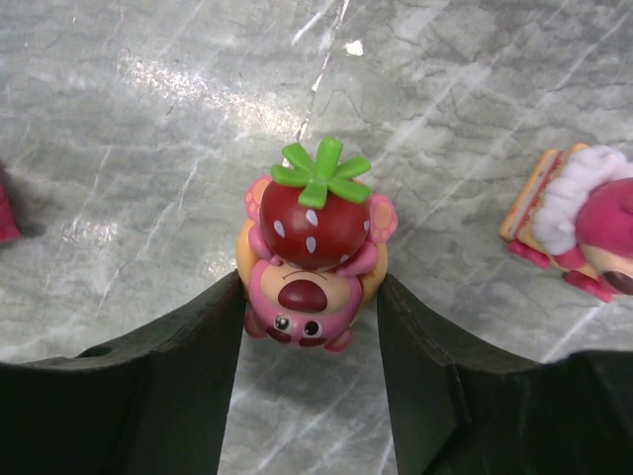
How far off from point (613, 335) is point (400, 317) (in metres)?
0.113

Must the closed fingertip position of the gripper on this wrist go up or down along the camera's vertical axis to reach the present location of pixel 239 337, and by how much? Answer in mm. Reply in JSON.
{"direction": "down", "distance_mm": 18}

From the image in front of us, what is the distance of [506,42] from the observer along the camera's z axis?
14.3 centimetres

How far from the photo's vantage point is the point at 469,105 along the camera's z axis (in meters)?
0.146

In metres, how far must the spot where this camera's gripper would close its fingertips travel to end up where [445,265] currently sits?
0.054

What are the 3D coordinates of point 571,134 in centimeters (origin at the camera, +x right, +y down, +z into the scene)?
(9.4, -3.9, 14.7)

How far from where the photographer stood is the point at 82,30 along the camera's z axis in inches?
5.66

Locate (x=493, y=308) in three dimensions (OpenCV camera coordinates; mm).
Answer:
(68, 29, 155)

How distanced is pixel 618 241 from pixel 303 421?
0.129m

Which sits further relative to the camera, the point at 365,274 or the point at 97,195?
the point at 97,195

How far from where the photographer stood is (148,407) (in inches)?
2.71

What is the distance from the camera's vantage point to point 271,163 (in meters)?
0.149

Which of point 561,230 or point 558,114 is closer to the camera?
point 561,230

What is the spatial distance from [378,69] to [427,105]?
0.023 meters

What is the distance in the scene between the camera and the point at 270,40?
0.144 m

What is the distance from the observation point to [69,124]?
148 mm

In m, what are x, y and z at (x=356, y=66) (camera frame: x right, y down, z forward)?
(0.012, -0.063, 0.145)

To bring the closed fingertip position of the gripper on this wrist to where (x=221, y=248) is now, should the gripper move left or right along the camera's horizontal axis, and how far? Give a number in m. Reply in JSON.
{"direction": "left", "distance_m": 0.035}

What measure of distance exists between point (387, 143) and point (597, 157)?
0.068 m

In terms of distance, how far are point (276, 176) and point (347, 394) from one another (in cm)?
10.0

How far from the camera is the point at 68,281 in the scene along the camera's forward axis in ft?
0.508

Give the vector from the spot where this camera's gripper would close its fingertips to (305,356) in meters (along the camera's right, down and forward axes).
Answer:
(-0.002, 0.031, 0.009)

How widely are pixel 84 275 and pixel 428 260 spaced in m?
0.137

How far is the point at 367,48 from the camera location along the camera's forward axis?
0.144m

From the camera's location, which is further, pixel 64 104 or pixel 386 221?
pixel 64 104
